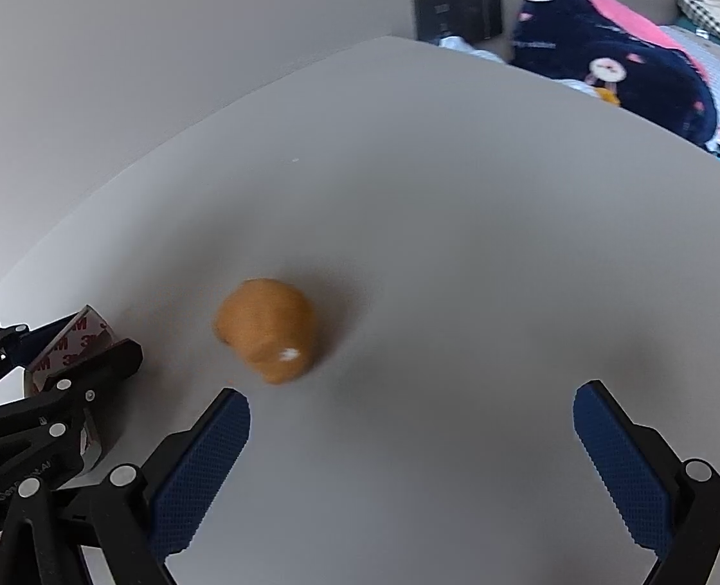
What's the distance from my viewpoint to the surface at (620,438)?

about 7.3 centimeters

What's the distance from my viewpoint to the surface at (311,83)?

about 33.0 centimeters

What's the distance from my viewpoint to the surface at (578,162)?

about 20.3 centimeters

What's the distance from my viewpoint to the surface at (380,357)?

about 15.5 centimeters

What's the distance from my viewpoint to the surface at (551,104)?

about 24.7 centimeters

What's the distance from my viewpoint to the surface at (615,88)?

about 33.9 centimeters

